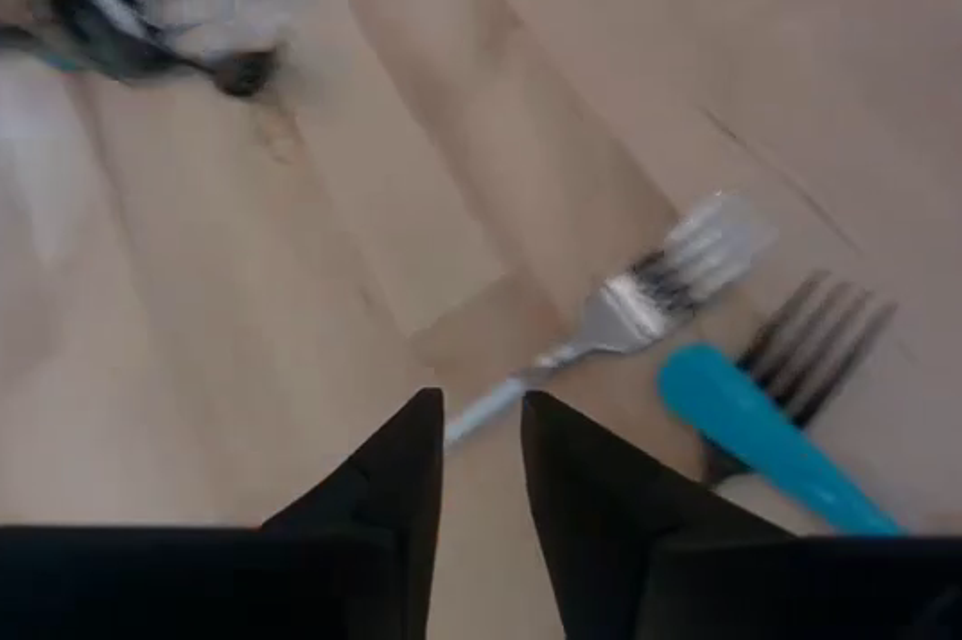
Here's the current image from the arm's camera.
- Cutting the print down the middle and keeping only the right piece, would you still have most of the blue-handled fork at (x=767, y=450)?
- yes
- Using top-left origin pixel coordinates, which of the blue-handled fork at (x=767, y=450) or the silver fork at (x=630, y=309) has the maximum vertical coordinate?
- the blue-handled fork
- When handing tools across in bottom-to-top image order, which of the silver fork at (x=630, y=309) or the blue-handled fork at (x=767, y=450) passes over last?
- the silver fork
